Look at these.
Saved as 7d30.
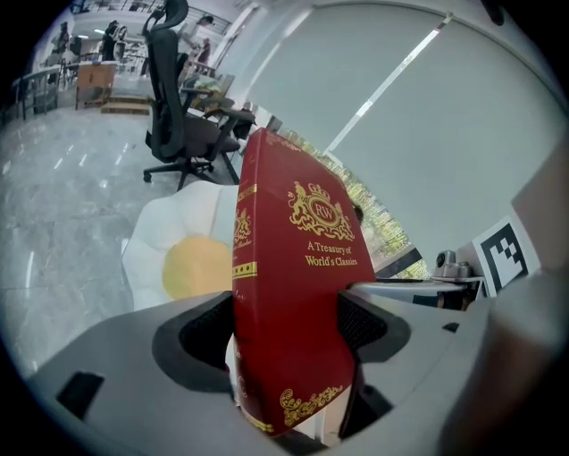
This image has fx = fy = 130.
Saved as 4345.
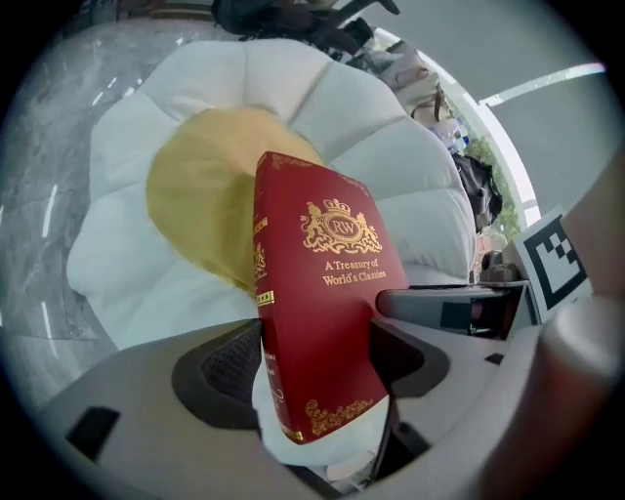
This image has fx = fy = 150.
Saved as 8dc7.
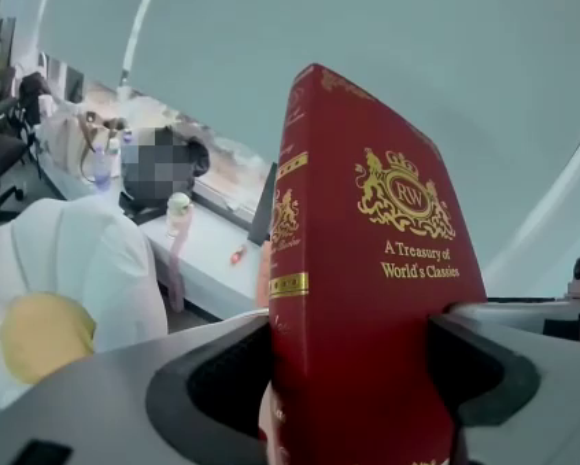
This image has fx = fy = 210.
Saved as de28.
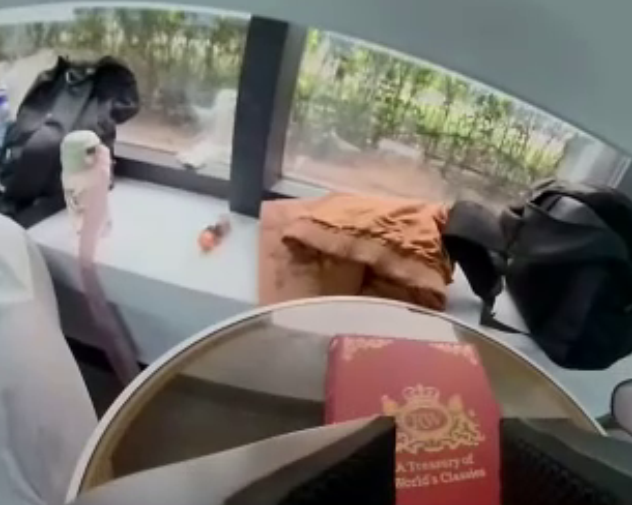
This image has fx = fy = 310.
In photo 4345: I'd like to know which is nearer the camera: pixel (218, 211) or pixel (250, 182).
Pixel (218, 211).
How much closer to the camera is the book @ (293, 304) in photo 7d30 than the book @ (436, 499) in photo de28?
10.5 cm.
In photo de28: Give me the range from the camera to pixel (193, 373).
About 35.1 cm.
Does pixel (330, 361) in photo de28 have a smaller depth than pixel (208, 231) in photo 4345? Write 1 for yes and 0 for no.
0
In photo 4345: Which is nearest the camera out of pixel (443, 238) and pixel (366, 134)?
Pixel (443, 238).
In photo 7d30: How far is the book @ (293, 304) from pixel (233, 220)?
About 59.8 cm.
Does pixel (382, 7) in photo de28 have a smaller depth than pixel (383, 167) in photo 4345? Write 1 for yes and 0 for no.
0
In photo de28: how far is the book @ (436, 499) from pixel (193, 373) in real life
About 27.6 cm.
